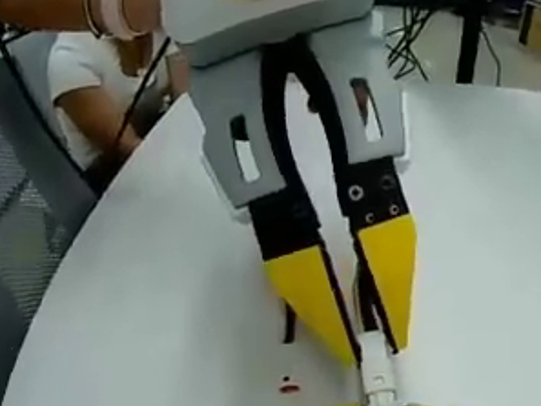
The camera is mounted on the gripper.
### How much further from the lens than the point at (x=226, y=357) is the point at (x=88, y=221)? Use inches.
about 5.1 inches

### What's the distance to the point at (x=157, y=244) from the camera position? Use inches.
about 11.2 inches

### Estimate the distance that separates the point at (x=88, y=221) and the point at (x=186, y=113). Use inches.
about 8.9 inches

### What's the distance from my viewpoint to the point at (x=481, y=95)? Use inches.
about 19.1 inches

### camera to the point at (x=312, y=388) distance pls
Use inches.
about 6.9 inches

